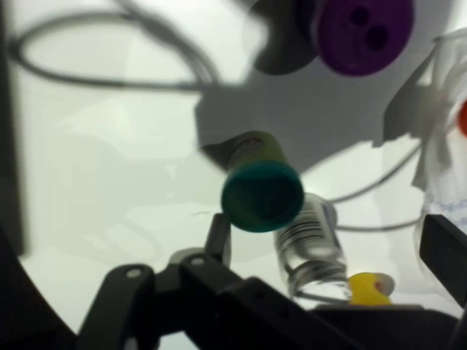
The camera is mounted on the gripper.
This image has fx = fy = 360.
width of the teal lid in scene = 5 centimeters
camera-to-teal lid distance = 21 centimeters
